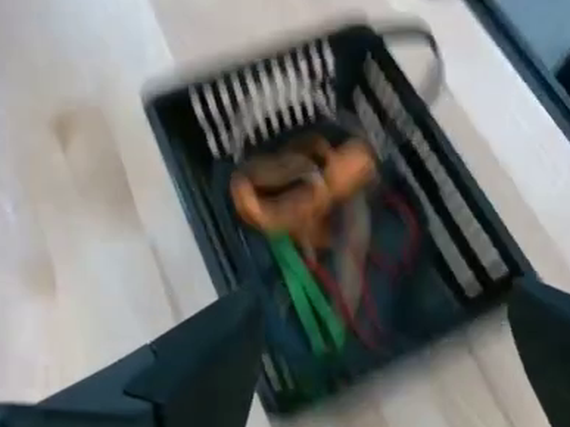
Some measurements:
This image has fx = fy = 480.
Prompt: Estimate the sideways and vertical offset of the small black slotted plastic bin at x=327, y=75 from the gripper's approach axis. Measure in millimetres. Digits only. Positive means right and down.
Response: (-17, -38)

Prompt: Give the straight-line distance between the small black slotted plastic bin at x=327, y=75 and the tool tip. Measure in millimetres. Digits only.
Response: 155

